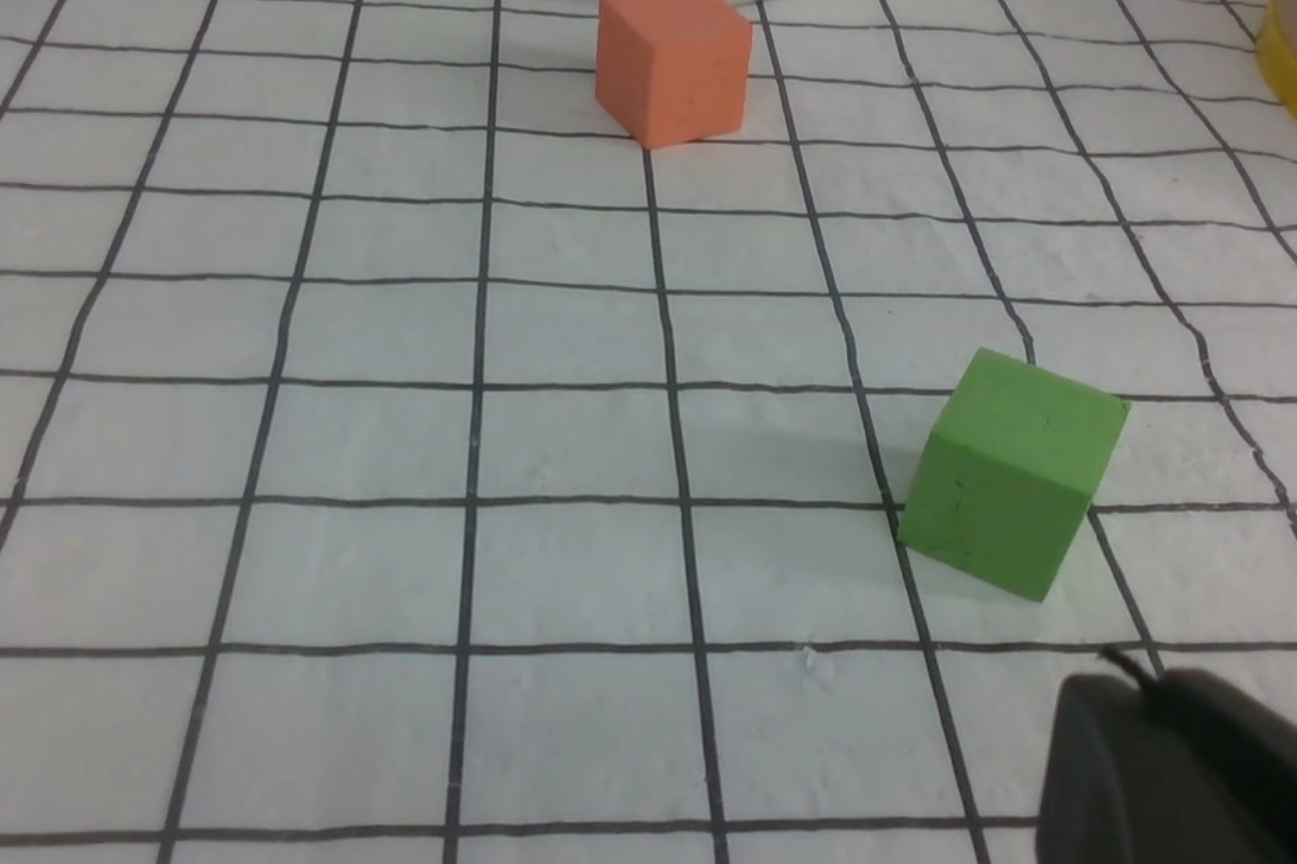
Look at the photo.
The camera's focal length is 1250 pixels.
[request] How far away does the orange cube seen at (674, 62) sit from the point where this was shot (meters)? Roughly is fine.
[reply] about 0.41 meters
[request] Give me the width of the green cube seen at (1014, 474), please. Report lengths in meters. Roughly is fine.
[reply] about 0.04 meters
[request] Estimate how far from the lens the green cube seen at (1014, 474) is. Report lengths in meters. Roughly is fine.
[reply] about 0.28 meters
